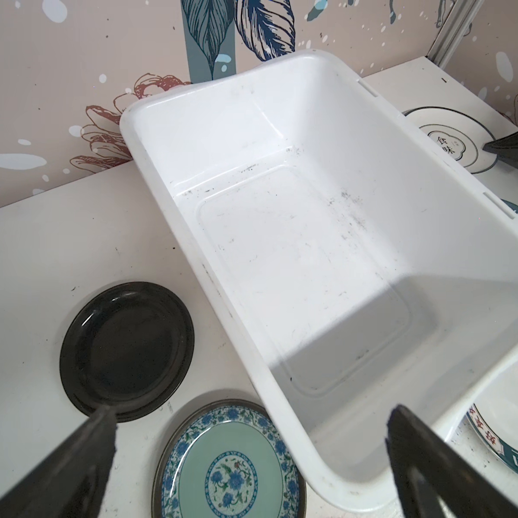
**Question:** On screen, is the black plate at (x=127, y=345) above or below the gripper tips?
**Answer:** above

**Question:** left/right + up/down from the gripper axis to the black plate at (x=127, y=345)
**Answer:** left by 144mm; down by 163mm

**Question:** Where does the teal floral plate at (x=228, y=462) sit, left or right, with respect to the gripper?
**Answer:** left

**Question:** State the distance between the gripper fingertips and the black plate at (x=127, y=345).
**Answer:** 300mm

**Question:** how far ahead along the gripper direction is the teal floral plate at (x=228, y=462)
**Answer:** 122mm

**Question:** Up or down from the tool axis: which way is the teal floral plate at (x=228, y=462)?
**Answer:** down

